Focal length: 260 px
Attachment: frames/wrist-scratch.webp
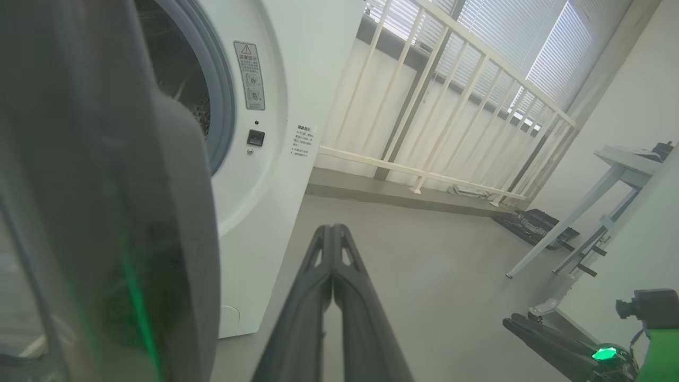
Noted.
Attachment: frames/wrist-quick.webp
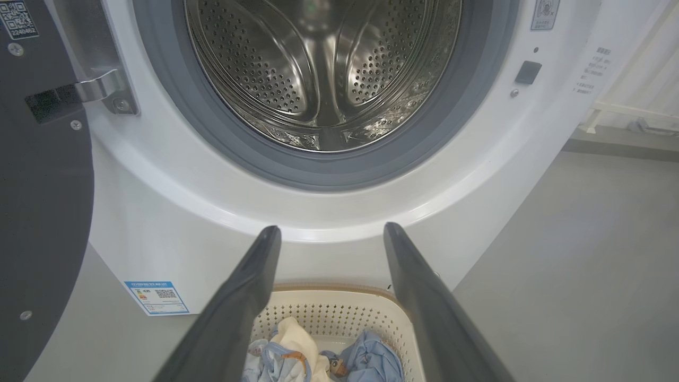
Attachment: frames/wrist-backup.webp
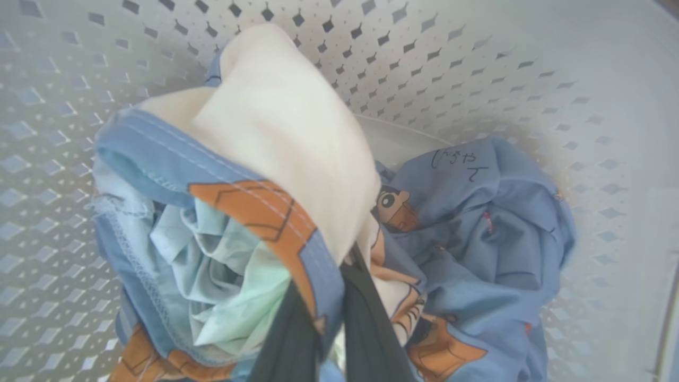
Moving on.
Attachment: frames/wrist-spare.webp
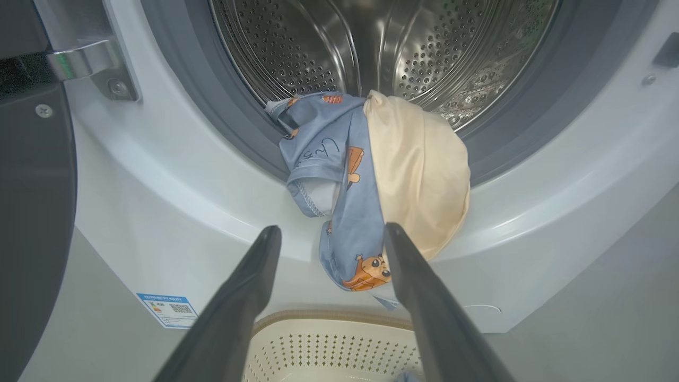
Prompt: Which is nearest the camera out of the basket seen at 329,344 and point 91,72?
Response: Point 91,72.

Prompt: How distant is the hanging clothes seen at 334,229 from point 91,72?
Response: 19.7 cm.

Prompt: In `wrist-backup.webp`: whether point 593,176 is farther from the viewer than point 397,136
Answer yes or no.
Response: No.

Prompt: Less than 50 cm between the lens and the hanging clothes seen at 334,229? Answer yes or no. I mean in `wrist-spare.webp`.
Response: Yes.

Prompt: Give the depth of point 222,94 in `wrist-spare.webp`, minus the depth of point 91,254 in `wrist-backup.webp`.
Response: 7.1 cm.

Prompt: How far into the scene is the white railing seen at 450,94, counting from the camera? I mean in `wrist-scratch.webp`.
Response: 140.2 cm.

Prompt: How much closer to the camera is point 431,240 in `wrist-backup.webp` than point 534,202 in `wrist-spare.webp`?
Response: 11.7 cm.

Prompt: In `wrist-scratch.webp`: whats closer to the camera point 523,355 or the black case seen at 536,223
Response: Point 523,355.

